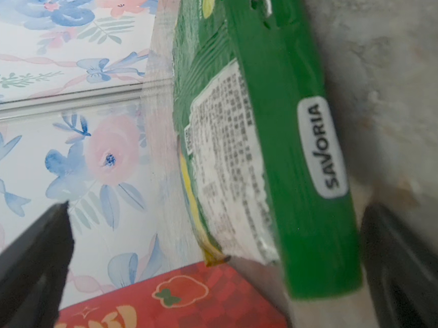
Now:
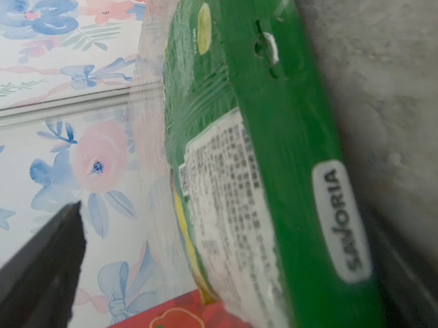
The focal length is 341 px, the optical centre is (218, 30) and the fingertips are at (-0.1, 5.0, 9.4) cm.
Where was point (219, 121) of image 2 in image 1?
[219, 74]
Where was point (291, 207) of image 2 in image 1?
[278, 137]
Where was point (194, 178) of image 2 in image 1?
[197, 131]
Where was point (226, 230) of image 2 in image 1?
[223, 168]
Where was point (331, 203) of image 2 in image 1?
[313, 131]
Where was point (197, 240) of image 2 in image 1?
[199, 191]
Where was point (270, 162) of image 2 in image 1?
[261, 99]
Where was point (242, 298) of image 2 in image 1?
[236, 230]
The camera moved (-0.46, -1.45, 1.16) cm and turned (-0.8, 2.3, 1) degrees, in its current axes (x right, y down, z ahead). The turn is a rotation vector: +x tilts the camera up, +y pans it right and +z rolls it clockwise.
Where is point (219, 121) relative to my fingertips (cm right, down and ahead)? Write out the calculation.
In image 1: (219, 74)
Lens distortion: small
With the camera's turn undone = (219, 74) rotated by (0.8, -2.3, -1) degrees = (206, 69)
Shift in y = 69 − 121 = -52 px
Pixels from centre = 69 − 30 = 39 px
Depth = (focal length × move down − pixels from centre × move ahead) / shift = (341 × (-1.45) − 39 × 1.16) / (-52) = (-494.45 − 45.24) / (-52) = -539.69 / (-52) = 10.4 cm
Right of the camera ≈ 0.0 cm
Down from the camera ≈ 2.6 cm
Offset = (right, down, depth) − fingertips = (0.0, 2.6, 10.4) − (-0.1, 5.0, 9.4) = (0.1, -2.4, 1.0) cm
Between the fingers? no
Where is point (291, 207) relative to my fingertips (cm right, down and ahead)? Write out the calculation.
In image 1: (278, 137)
Lens distortion: small
With the camera's turn undone = (278, 137) rotated by (0.8, -2.3, -1) degrees = (266, 130)
Shift in y = 130 − 207 = -77 px
Pixels from centre = 130 − 30 = 100 px
Depth = (focal length × move down − pixels from centre × move ahead) / shift = (341 × (-1.45) − 100 × 1.16) / (-77) = (-494.45 − 116) / (-77) = -610.45 / (-77) = 7.9 cm
Right of the camera ≈ 1.7 cm
Down from the camera ≈ 3.9 cm
Offset = (right, down, depth) − fingertips = (1.7, 3.9, 7.9) − (-0.1, 5.0, 9.4) = (1.8, -1.1, -1.5) cm
Between the fingers? maybe
